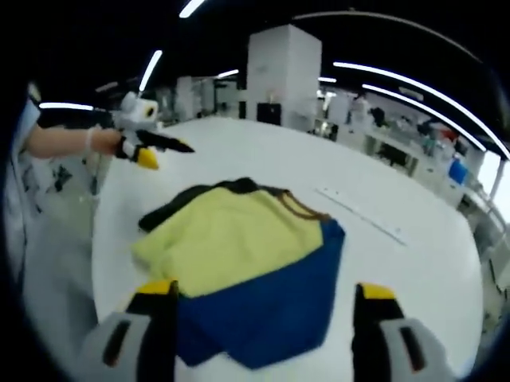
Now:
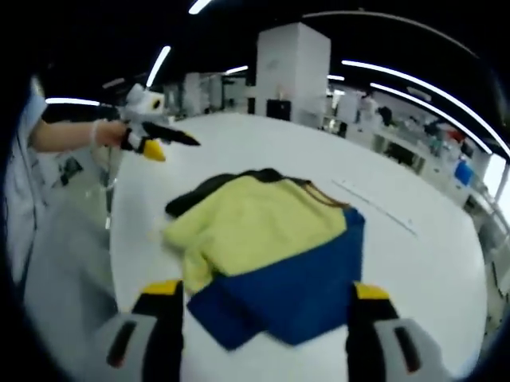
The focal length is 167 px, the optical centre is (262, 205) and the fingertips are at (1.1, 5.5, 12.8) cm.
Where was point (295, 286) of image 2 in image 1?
[257, 310]
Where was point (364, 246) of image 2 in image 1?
[342, 262]
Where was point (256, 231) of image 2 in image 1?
[224, 248]
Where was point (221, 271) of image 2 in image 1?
[181, 292]
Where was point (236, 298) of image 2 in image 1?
[196, 320]
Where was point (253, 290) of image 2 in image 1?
[214, 312]
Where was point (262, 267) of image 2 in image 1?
[225, 287]
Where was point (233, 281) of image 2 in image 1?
[195, 302]
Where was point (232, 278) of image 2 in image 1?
[193, 300]
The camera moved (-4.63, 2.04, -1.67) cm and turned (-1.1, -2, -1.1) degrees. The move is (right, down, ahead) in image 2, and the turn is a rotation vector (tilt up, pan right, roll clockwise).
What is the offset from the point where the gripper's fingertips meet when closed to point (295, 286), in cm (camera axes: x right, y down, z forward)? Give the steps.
In image 1: (257, 310)
Lens distortion: too large to triangulate
Estimated depth: about 19.6 cm
Right of the camera: about 4.2 cm
Down from the camera: about 10.5 cm
Offset = (right, down, depth) - fingertips = (4.2, 10.5, 19.6) - (1.1, 5.5, 12.8) = (3.1, 5.0, 6.8) cm
Between the fingers? no
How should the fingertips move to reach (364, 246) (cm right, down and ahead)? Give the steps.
In image 1: (342, 262)
Lens distortion: too large to triangulate
Estimated depth: about 27.3 cm
Right of the camera: about 19.7 cm
Down from the camera: about 7.8 cm
Offset = (right, down, depth) - fingertips = (19.7, 7.8, 27.3) - (1.1, 5.5, 12.8) = (18.6, 2.3, 14.5) cm
Between the fingers? no
